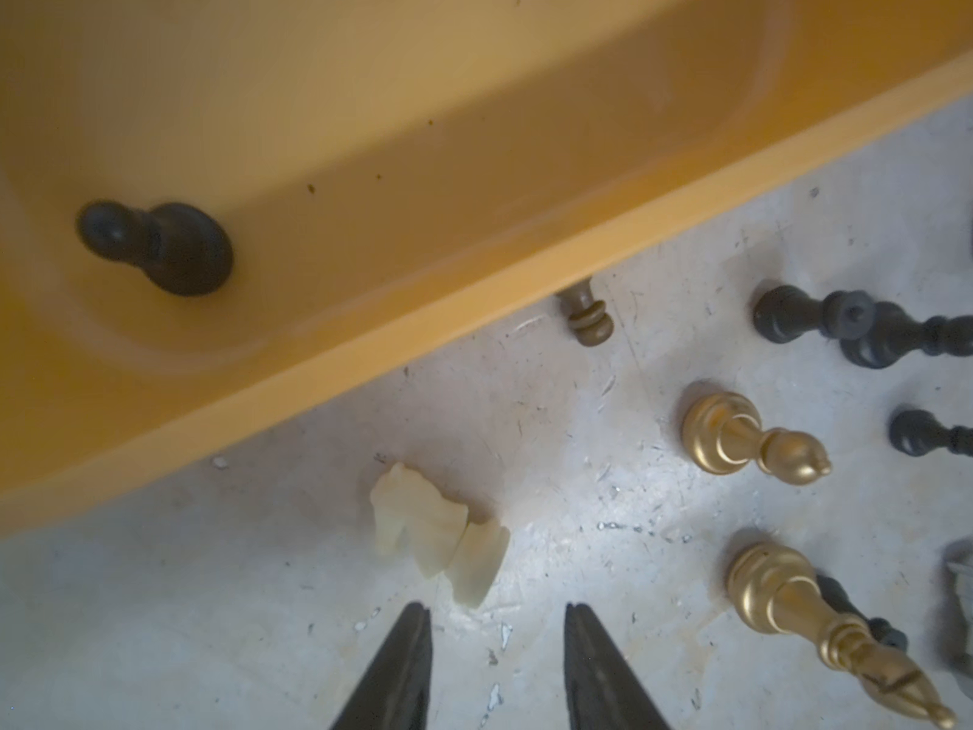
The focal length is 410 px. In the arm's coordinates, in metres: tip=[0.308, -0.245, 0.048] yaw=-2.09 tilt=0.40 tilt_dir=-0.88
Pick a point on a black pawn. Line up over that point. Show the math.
Black pawn: at (920, 434)
Going straight down, the gripper lands at: (472, 559)
Error right in the image: about 0.155 m
Error up in the image: about 0.030 m
Image right, in the arm's axes = (cos(yaw), sin(yaw)) = (cos(-2.09), sin(-2.09)) = (-0.496, -0.868)
Image up, in the arm's axes = (-sin(yaw), cos(yaw)) = (0.868, -0.496)
Move = error right * image right + error up * image up = 0.155 * (-0.496, -0.868) + 0.030 * (0.868, -0.496) = (-0.051, -0.149) m
Target = tip + move = (0.308, -0.245) + (-0.051, -0.149) = (0.257, -0.394) m
Length of the move = sqrt((-0.051)^2 + (-0.149)^2) = 0.157 m
Lined up to begin with (within 0.02 m)? 0.157 >= 0.02, so no
